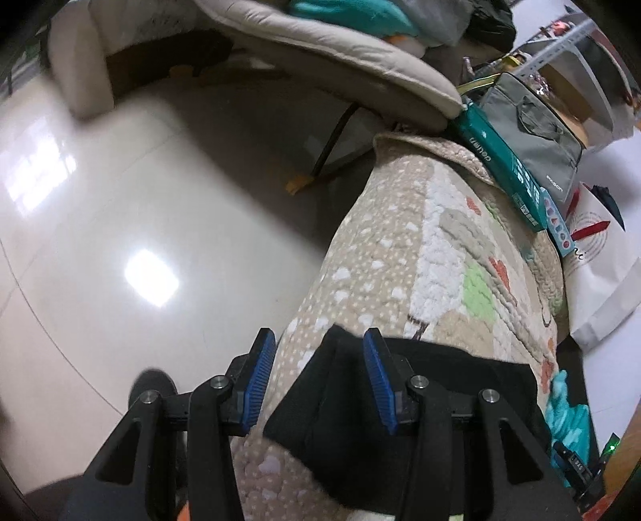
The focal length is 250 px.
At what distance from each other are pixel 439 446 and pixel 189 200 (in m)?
0.597

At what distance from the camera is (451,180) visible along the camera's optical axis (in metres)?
0.351

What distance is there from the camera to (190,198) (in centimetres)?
50.1

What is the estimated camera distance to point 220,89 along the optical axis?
67.0 centimetres

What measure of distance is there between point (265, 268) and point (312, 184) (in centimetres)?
23.9

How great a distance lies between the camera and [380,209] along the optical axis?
292 mm

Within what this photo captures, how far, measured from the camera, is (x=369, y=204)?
308 mm

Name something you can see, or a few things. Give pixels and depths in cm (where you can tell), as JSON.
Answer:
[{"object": "long teal box", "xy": [508, 164], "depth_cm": 35.9}, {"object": "glossy cream tiled floor", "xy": [120, 225], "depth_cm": 39.9}, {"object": "beige padded cushion", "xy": [339, 52]}, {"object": "folded black fabric pants", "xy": [461, 384]}, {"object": "grey fabric bag", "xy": [536, 133]}]

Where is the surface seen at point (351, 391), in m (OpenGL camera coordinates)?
(0.021, -0.083, -0.153)

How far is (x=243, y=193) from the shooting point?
57.3 centimetres

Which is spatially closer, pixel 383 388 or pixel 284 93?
pixel 383 388

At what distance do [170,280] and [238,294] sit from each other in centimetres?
14.7

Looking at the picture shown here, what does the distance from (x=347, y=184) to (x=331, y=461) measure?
0.757 metres

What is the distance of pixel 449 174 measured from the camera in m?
0.360

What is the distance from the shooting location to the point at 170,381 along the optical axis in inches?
13.93

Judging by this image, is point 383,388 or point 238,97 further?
point 238,97

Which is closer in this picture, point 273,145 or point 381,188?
point 381,188

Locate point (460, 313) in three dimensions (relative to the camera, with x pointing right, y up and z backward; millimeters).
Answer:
(152, -47, -233)
